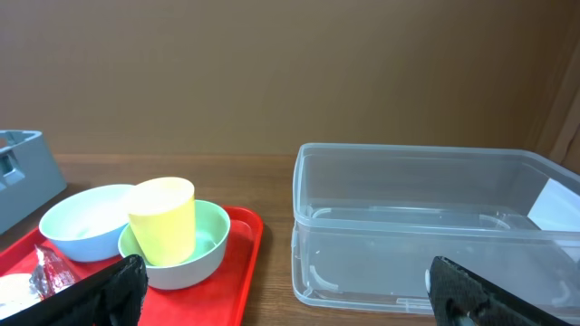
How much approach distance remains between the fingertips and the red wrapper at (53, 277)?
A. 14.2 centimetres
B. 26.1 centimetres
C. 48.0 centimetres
A
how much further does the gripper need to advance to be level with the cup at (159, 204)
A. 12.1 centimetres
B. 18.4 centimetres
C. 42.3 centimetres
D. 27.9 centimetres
B
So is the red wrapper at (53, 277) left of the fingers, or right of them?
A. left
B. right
A
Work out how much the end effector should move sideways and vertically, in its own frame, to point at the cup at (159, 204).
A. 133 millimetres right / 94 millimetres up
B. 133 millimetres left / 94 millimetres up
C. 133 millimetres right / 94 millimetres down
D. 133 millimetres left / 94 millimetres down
D
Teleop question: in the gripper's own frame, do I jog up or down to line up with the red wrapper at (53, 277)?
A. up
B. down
B
